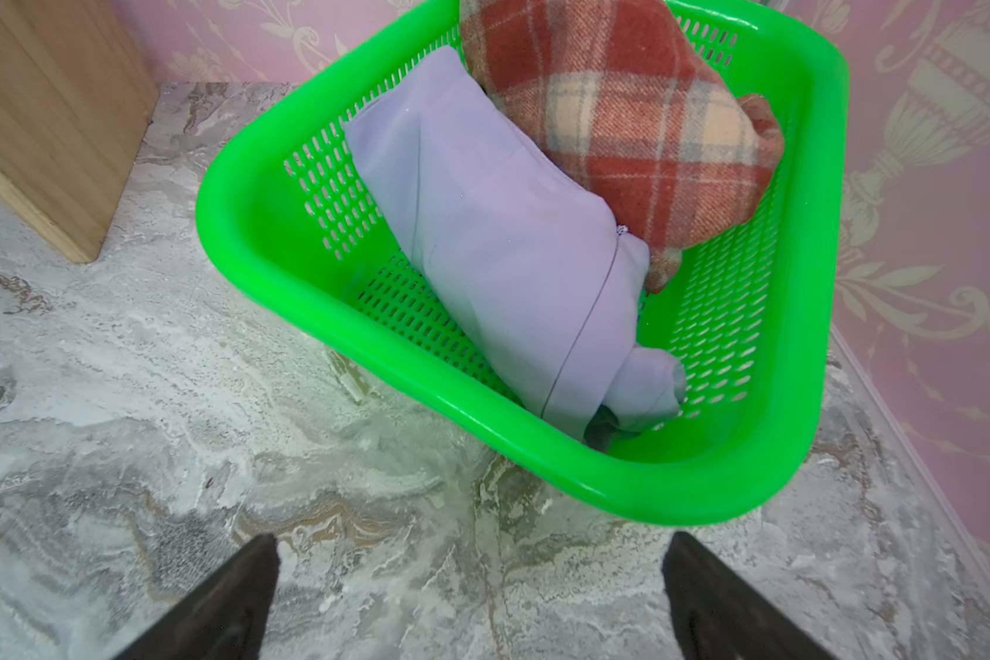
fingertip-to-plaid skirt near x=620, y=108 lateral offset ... Right: 9 cm
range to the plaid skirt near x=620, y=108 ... 24 cm
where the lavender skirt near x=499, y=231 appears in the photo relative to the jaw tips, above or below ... Above
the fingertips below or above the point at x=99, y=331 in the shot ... Below
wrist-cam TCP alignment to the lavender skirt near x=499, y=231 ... Right: 2 cm, up: 4 cm
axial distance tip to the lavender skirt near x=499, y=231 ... 13 cm
